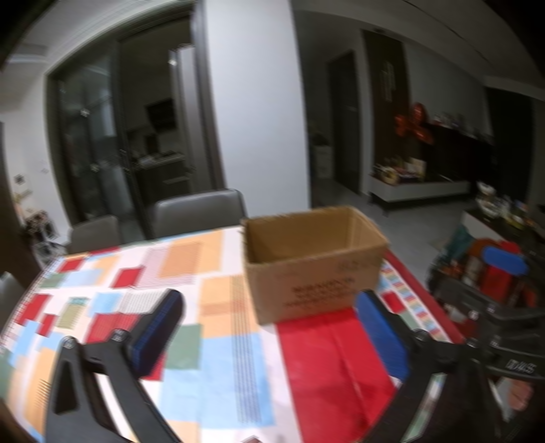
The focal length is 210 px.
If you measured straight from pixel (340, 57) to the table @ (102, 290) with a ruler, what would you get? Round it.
About 350 cm

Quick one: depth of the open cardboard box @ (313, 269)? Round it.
About 30 cm

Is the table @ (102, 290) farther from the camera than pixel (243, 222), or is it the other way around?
The table @ (102, 290)

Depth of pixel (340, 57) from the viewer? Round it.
About 212 cm

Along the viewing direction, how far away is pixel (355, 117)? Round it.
About 236 cm

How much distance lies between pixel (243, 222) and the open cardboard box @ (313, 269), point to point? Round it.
About 17 cm

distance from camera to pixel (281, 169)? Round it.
About 141 cm

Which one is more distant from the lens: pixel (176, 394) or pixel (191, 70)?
Pixel (191, 70)

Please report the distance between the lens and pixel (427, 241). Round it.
About 164 cm

